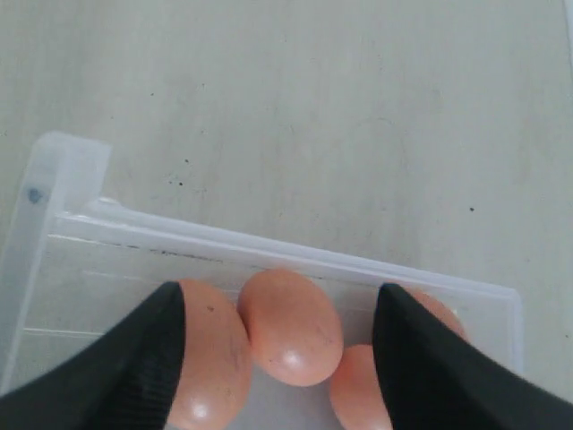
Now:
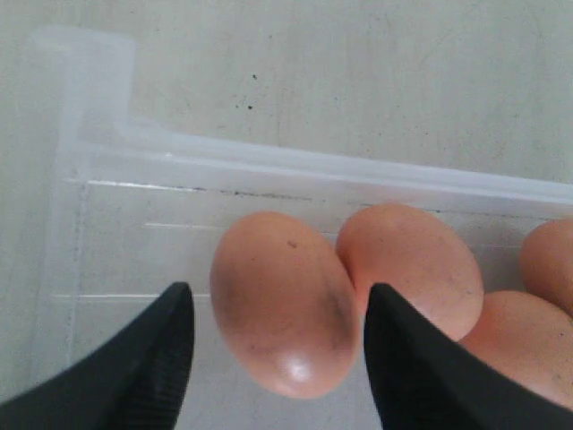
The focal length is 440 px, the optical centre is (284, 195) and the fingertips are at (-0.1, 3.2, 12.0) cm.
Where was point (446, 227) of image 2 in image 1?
[322, 292]
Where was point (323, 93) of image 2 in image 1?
[240, 178]
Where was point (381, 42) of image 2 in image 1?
[287, 145]
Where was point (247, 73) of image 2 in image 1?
[181, 158]
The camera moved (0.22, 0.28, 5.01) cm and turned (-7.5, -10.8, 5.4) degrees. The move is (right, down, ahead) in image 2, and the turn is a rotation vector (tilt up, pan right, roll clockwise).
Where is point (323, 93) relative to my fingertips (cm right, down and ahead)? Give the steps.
Same point in image 1: (240, 178)
Lens distortion: small
Without the rotation = (240, 178) rotated by (7.5, 10.8, -5.4) degrees = (319, 120)
Shift in y = 120 − 93 = 27 px
Pixels from centre = 120 − 195 = -75 px
Depth = (focal length × move down − pixels from centre × move ahead) / shift = (440 × 0.28 − (-75) × 5.01) / 27 = (123.2 − (-375.75)) / 27 = 498.95 / 27 = 18.5 cm
Right of the camera = (x − centre x) × depth / focal length = (323 − 284) × 18.5 / 440 = 1.6 cm
Down from the camera = (y − centre y) × depth / focal length = (93 − 195) × 18.5 / 440 = -4.3 cm
From the fingertips = (right, down, depth) − fingertips = (1.6, -4.3, 18.5) − (-0.1, 3.2, 12.0) = (1.7, -7.5, 6.5) cm
Would the fingertips close on that exact spot? no
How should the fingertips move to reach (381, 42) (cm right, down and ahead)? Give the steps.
Same point in image 1: (287, 145)
Lens distortion: small
Without the rotation = (287, 145) rotated by (7.5, 10.8, -5.4) degrees = (364, 80)
Shift in y = 80 − 42 = 38 px
Pixels from centre = 80 − 195 = -115 px
Depth = (focal length × move down − pixels from centre × move ahead) / shift = (440 × 0.28 − (-115) × 5.01) / 38 = (123.2 − (-576.15)) / 38 = 699.35 / 38 = 18.4 cm
Right of the camera = (x − centre x) × depth / focal length = (381 − 284) × 18.4 / 440 = 4.1 cm
Down from the camera = (y − centre y) × depth / focal length = (42 − 195) × 18.4 / 440 = -6.4 cm
From the fingertips = (right, down, depth) − fingertips = (4.1, -6.4, 18.4) − (-0.1, 3.2, 12.0) = (4.2, -9.6, 6.4) cm
Would the fingertips close on that exact spot? no
